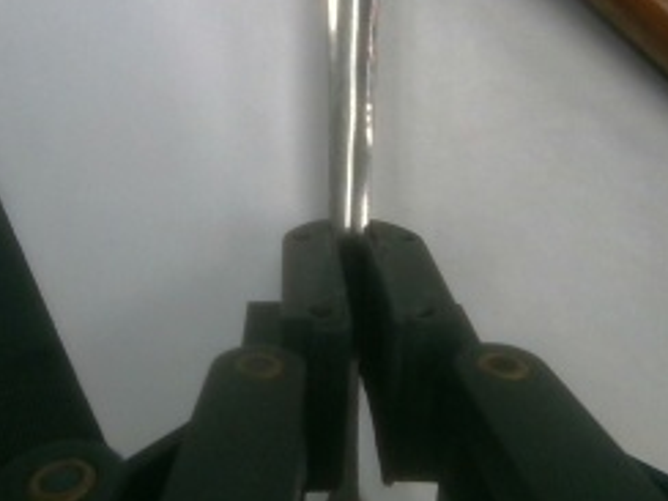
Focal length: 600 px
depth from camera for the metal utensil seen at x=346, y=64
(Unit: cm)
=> I'd estimate 10.5 cm.
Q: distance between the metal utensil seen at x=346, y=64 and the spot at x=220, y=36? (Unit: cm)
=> It's about 2.6 cm.
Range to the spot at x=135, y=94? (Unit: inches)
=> The camera is 4.4 in from the spot at x=135, y=94.
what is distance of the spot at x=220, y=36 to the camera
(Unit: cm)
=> About 11.1 cm from the camera.
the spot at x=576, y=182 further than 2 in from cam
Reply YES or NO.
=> YES
